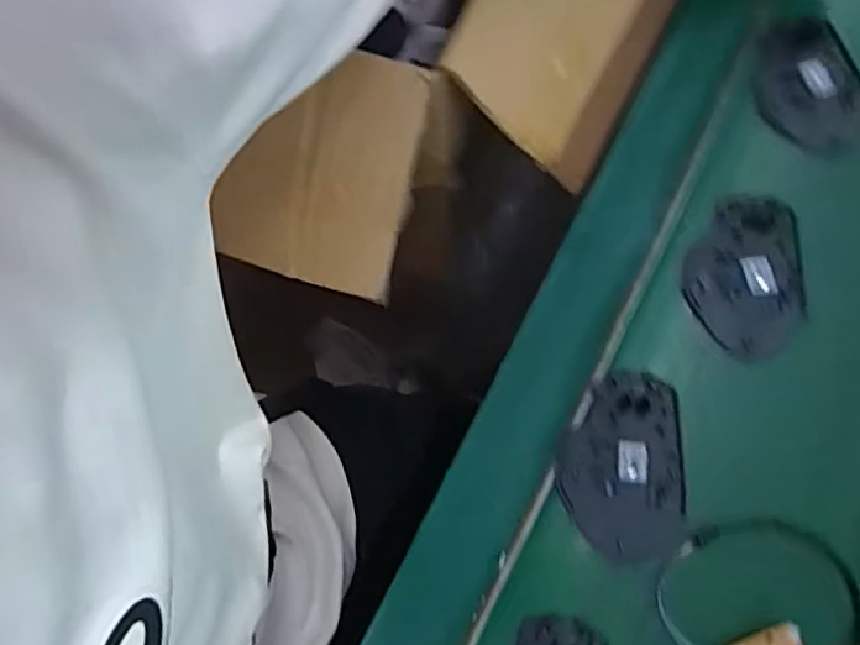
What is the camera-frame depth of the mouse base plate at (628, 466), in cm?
43.1
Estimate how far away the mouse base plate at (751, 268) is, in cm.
46.4
